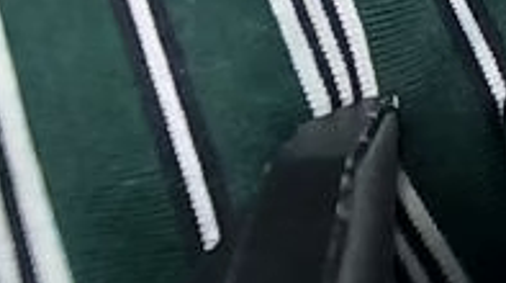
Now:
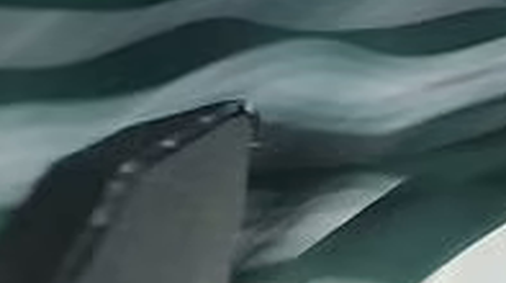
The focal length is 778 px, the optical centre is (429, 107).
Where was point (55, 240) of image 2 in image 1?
on the gripper
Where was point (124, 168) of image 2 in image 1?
on the gripper
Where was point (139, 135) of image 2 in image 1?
on the gripper
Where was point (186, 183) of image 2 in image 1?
on the gripper
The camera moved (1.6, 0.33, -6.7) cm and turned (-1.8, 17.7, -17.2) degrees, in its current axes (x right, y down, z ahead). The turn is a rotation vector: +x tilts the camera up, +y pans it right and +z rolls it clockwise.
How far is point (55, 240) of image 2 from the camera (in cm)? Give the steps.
In image 1: it moves with the camera, so can't triangulate
Estimated depth ~ 6.2 cm
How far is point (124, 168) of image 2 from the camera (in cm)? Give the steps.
In image 1: it moves with the camera, so can't triangulate
Estimated depth ~ 6.9 cm
